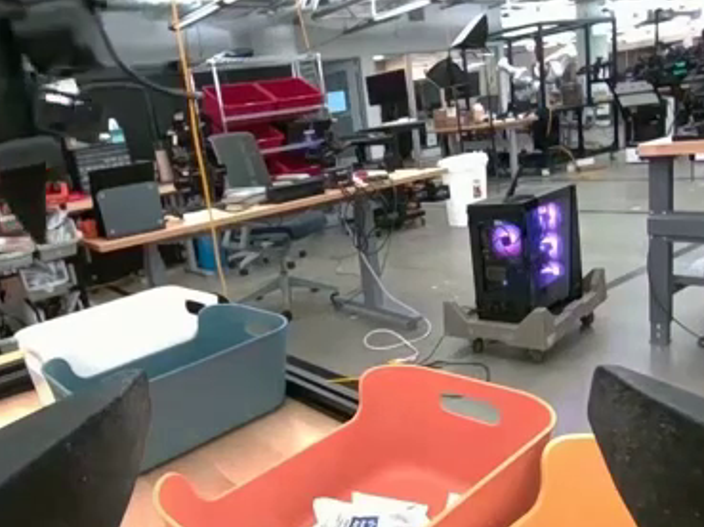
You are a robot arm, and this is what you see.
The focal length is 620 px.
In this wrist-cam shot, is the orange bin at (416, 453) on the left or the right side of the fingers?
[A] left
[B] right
[B]
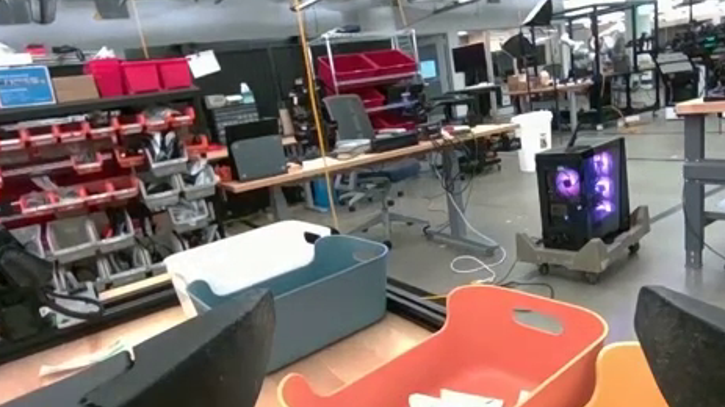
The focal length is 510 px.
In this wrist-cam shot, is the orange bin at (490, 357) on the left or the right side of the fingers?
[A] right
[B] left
[A]
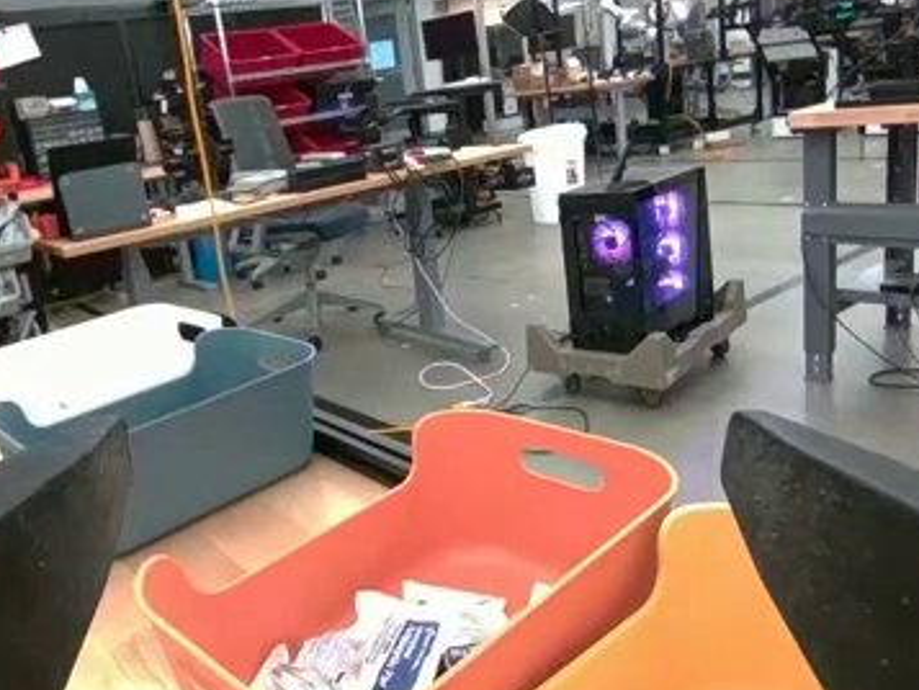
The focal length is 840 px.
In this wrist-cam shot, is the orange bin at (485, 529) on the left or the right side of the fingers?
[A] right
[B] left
[A]
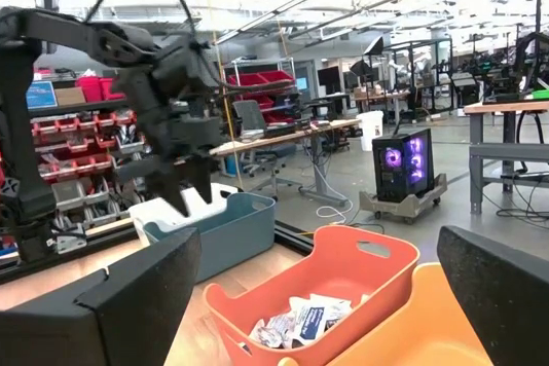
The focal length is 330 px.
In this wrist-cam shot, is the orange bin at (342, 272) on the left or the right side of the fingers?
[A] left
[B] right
[B]
